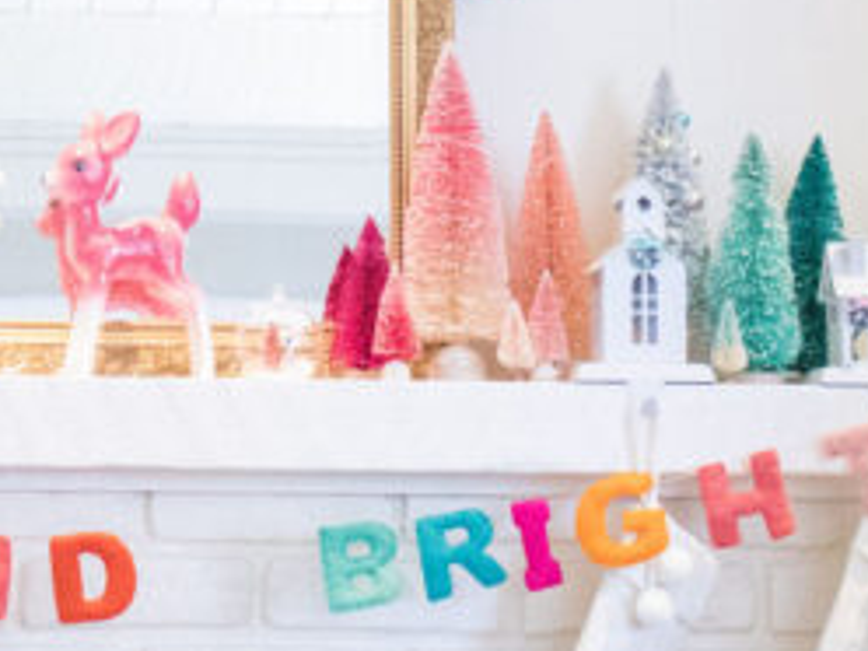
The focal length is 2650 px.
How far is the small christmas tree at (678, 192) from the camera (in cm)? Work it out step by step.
Opposite edges: (646, 101), (709, 336)
Actual size ≈ 28.7 cm
Size in pixels = √((709 − 646)² + (336 − 101)²) = 243 px
Distance = focal length × actual size ÷ size in pixels = 2650 × 28.7 ÷ 243 = 313.0 cm
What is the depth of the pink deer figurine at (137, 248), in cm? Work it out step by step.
Opposite edges: (73, 141), (94, 372)
Actual size ≈ 26.4 cm
Size in pixels = √((94 − 73)² + (372 − 141)²) = 232 px
Distance = focal length × actual size ÷ size in pixels = 2650 × 26.4 ÷ 232 = 301.6 cm
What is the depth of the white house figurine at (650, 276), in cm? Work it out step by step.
Opposite edges: (644, 177), (644, 377)
Actual size ≈ 22.9 cm
Size in pixels = 377 − 177 = 200 px
Distance = focal length × actual size ÷ size in pixels = 2650 × 22.9 ÷ 200 = 303.4 cm
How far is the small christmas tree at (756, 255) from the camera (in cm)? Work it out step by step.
Opposite edges: (747, 140), (775, 375)
Actual size ≈ 27.5 cm
Size in pixels = √((775 − 747)² + (375 − 140)²) = 237 px
Distance = focal length × actual size ÷ size in pixels = 2650 × 27.5 ÷ 237 = 307.5 cm
